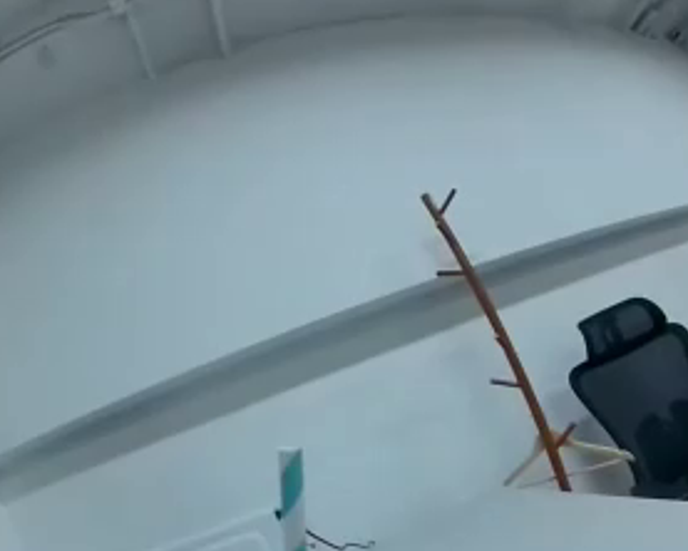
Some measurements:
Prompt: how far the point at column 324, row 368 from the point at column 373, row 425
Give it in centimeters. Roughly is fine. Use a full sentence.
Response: The point at column 324, row 368 and the point at column 373, row 425 sit about 27 cm from each other.

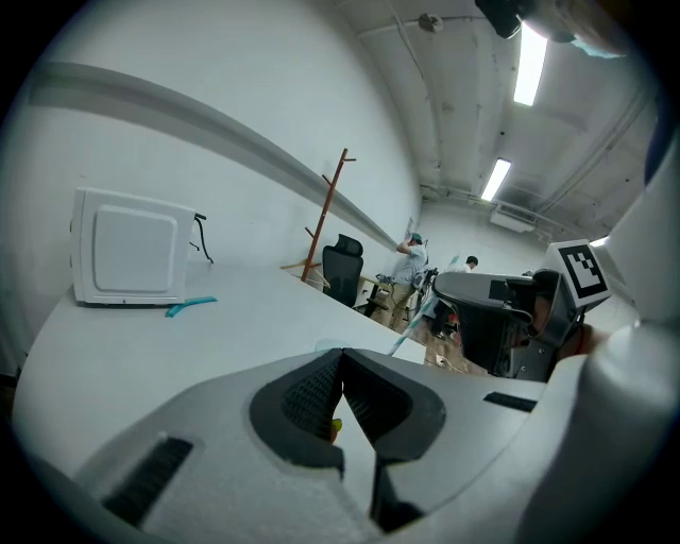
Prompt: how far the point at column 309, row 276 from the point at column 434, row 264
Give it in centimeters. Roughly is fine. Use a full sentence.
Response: The point at column 309, row 276 and the point at column 434, row 264 sit about 367 cm from each other.

